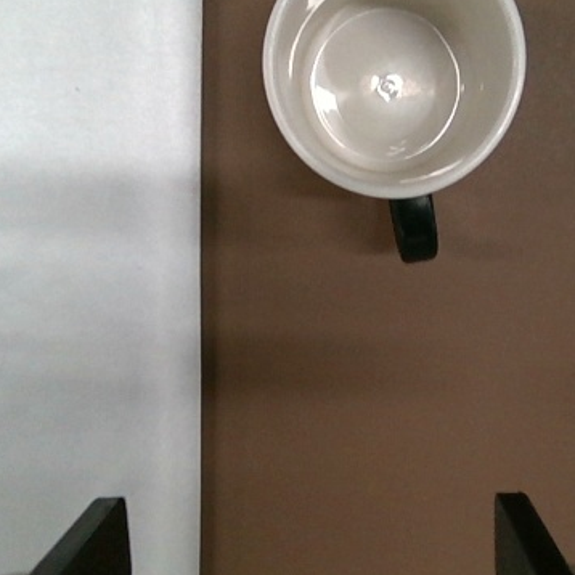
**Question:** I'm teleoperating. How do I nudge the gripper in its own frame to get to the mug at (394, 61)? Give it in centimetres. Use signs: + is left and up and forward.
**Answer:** [-3.2, 14.7, 15.3]

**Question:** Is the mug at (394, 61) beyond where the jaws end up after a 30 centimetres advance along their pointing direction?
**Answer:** no

